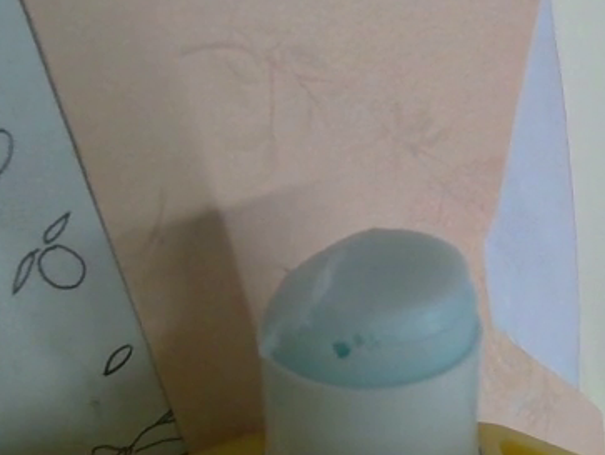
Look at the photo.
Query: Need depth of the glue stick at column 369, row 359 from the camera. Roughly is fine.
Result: 2 inches, roughly.
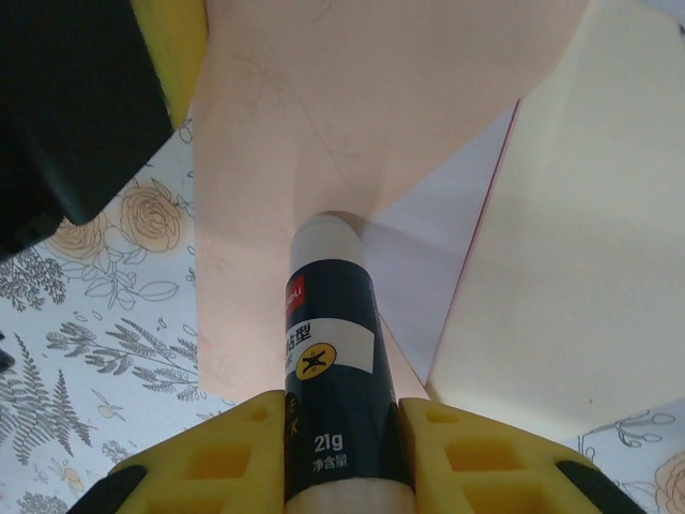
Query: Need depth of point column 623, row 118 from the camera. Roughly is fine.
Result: 4 inches, roughly.
